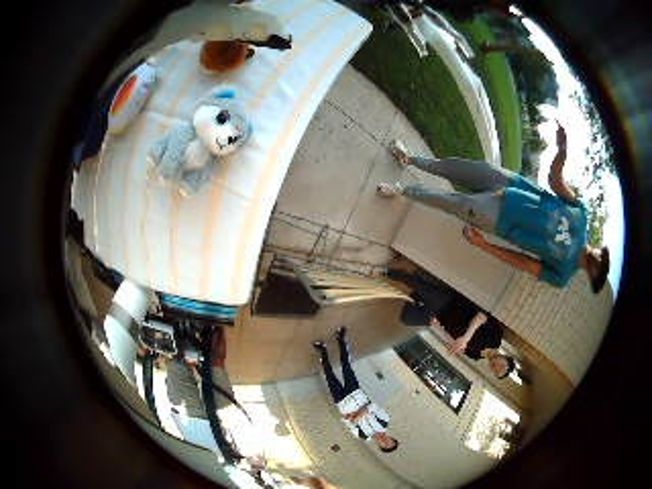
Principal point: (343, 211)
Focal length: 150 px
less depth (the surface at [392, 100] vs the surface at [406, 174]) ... The surface at [392, 100]
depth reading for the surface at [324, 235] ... 1.21 m
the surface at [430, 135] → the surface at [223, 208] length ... 1.93 m
